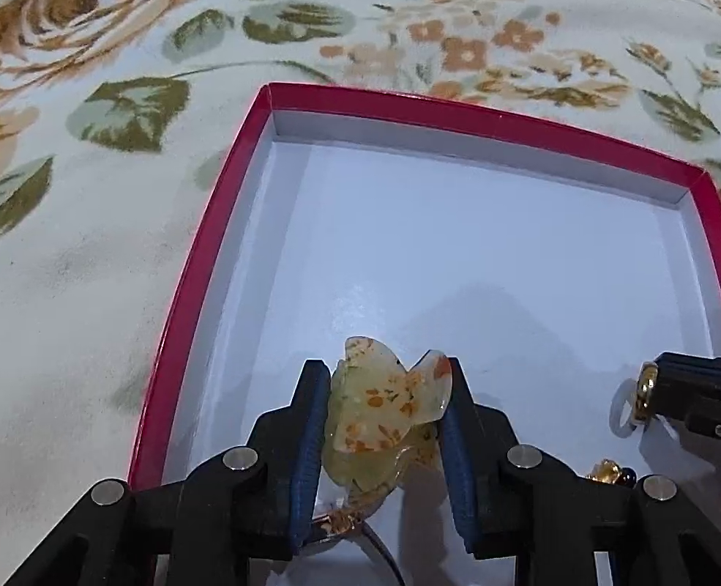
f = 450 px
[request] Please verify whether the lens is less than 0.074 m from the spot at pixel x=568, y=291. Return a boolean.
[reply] False
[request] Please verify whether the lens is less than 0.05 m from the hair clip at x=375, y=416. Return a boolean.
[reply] False
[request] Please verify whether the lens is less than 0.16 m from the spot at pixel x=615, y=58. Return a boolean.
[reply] False
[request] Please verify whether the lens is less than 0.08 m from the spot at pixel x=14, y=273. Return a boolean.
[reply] False
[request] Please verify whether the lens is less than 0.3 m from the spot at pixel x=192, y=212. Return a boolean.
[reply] True
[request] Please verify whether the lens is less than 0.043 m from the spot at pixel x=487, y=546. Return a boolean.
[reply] False
